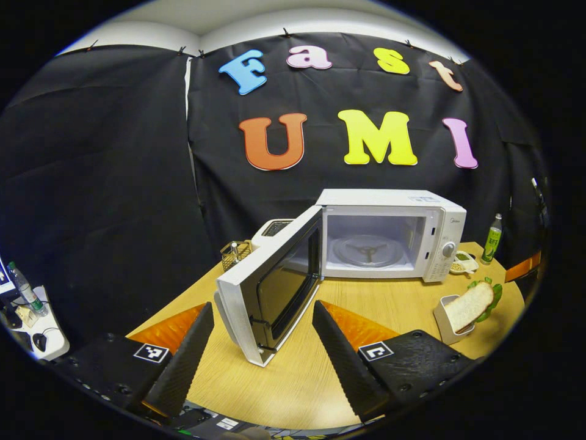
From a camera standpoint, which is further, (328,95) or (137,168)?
(328,95)

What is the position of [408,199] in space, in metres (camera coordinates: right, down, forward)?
(0.317, -0.063, 0.462)

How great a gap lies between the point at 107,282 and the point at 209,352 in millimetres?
593

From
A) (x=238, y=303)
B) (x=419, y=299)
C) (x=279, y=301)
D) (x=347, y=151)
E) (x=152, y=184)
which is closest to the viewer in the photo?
(x=238, y=303)

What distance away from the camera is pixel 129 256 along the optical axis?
0.56 m

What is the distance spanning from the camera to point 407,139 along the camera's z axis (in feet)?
2.29

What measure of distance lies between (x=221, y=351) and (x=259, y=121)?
92.6cm

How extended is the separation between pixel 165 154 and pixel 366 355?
91.5cm

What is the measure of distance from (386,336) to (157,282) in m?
0.90

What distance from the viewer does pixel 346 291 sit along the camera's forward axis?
47.2cm

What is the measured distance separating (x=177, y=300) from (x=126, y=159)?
0.63 m

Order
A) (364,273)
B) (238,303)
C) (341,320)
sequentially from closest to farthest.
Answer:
(341,320) < (238,303) < (364,273)

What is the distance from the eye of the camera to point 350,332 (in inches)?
3.84

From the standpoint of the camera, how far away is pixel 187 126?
765 mm

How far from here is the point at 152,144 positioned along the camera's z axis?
595 millimetres

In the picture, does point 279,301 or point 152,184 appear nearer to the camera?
point 279,301

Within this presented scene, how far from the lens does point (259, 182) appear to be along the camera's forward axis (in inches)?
32.87

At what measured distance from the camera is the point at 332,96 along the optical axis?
0.69 meters

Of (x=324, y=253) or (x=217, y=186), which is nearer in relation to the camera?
(x=324, y=253)

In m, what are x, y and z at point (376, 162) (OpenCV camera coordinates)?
(0.368, -0.278, 0.762)

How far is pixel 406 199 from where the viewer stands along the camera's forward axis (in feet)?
1.53

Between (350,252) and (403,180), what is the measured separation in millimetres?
473

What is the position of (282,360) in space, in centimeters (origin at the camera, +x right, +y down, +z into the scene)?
(-0.7, 29.1, 27.0)
